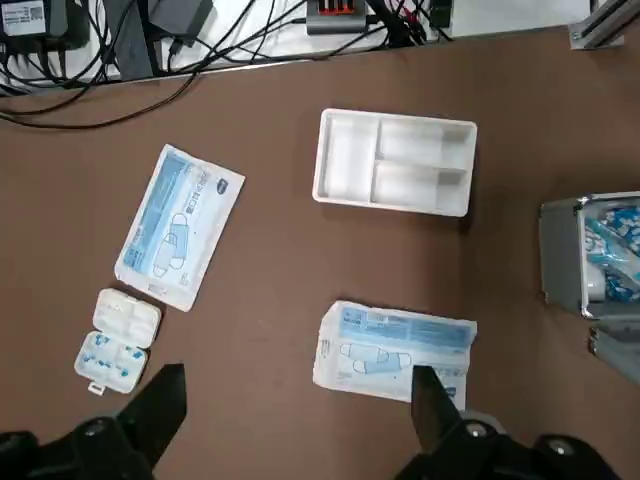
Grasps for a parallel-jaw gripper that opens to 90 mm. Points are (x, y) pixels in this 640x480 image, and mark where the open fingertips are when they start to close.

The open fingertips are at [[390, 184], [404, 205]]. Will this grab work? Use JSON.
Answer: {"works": false, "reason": "too_narrow"}

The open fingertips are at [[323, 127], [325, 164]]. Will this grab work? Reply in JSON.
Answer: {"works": false, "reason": "too_narrow"}

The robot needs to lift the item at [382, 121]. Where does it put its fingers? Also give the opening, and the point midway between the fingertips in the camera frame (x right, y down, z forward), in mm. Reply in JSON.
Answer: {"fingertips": [[411, 174], [415, 154]], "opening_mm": 32, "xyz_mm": [146, -128, 614]}

